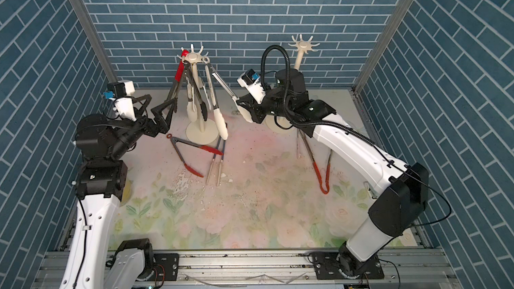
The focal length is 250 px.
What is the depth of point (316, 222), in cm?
84.1
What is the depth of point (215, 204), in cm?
87.6
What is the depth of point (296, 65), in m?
0.863
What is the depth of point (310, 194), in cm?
90.0
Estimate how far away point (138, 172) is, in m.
0.953
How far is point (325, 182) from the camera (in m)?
0.930
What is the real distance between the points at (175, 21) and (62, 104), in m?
0.507
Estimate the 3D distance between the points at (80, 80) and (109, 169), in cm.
60.8
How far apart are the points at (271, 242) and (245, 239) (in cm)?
8.3
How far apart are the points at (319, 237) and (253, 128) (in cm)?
47.3
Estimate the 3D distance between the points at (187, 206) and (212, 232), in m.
0.122
